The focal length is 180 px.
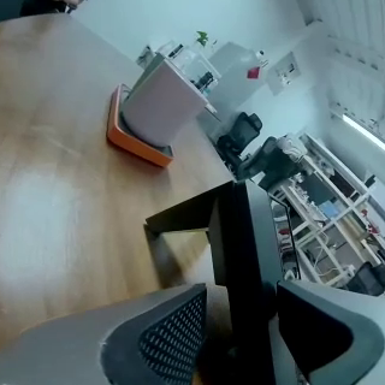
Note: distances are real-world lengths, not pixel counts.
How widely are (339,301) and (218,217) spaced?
8.1 centimetres

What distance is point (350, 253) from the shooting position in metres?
2.050

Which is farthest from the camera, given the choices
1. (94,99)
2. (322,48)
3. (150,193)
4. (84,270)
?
(322,48)

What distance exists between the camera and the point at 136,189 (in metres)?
0.190

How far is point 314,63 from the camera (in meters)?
1.991

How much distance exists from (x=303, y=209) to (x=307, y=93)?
78.28 inches

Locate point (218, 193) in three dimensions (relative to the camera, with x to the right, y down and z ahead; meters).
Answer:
(0.017, 0.000, 0.119)

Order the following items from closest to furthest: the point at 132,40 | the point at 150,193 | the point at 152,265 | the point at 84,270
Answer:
1. the point at 84,270
2. the point at 152,265
3. the point at 150,193
4. the point at 132,40

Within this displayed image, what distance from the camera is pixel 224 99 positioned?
6.096ft

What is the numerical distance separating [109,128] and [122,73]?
0.293 metres

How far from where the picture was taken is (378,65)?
1.232 m

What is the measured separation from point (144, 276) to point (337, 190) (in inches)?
133.43

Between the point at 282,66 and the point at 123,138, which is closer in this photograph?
the point at 123,138

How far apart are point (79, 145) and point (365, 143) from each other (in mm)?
4108

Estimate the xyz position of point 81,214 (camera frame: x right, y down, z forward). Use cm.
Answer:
(-8.1, 1.6, 12.6)

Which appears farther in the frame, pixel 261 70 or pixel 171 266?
pixel 261 70

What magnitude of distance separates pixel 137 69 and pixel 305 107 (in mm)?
3160

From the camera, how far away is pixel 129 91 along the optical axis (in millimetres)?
307

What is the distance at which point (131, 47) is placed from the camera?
5.278 ft

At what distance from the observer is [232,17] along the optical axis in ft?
5.049

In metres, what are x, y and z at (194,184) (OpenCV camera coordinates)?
(0.003, -0.013, 0.297)

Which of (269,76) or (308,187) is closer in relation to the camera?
(269,76)

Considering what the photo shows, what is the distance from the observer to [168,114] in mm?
208
